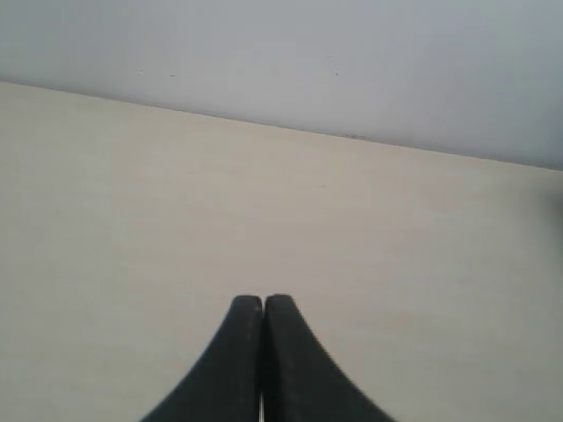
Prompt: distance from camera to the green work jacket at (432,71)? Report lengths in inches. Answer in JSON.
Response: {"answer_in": null}

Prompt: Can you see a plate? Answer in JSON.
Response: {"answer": false}

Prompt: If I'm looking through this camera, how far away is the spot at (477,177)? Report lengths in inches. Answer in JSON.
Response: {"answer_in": 24.8}

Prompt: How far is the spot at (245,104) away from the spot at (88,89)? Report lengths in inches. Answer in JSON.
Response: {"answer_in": 7.5}

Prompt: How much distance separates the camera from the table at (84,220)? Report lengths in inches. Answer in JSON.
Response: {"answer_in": 16.9}

